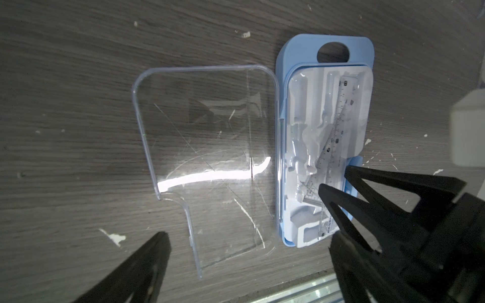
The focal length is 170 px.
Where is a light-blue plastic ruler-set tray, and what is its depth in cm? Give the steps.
Location: (250, 135)
Edge pixels: (151, 178), (365, 130)
Span in the image = sqrt((365 - 151)^2 + (178 - 130)^2) = 219 px
True span: about 20.2 cm
Depth = focal length * true span / span in the image = 170 * 20.2 / 219 = 15.7 cm
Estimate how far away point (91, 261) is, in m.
0.129
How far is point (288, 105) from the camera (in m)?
0.138
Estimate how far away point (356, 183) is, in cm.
16.6
